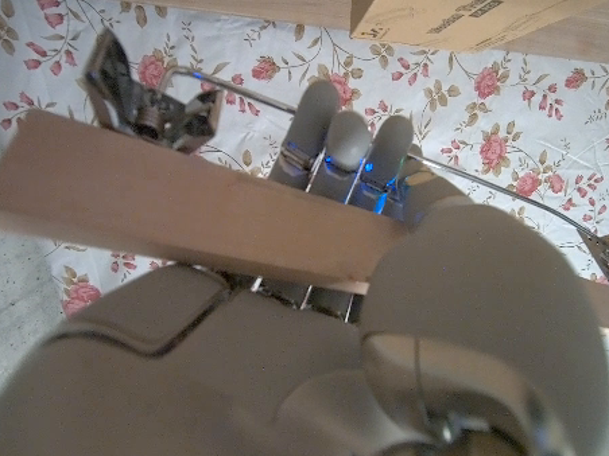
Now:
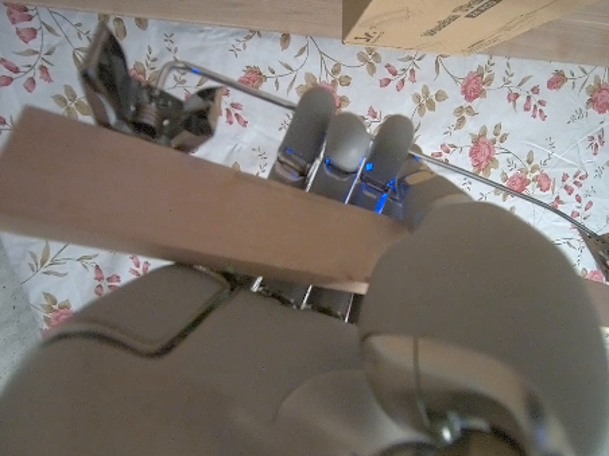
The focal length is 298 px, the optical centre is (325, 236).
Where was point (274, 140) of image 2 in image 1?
[284, 130]
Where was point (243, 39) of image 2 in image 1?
[257, 29]
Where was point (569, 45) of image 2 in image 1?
[589, 43]
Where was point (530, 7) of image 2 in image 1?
[533, 8]
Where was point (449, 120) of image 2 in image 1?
[461, 116]
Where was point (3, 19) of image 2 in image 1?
[33, 4]
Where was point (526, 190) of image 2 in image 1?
[537, 190]
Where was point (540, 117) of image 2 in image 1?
[556, 117]
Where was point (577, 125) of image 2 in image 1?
[595, 126]
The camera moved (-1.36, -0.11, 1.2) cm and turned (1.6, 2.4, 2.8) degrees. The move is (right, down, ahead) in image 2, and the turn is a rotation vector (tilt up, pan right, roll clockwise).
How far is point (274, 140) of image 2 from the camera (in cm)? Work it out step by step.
In image 1: (284, 130)
Lens distortion: small, but non-square pixels can throw off triangulation
Depth by eye ≈ 53.5 cm
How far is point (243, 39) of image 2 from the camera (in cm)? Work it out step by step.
In image 1: (257, 29)
Lens distortion: small, but non-square pixels can throw off triangulation
Depth by eye ≈ 48.6 cm
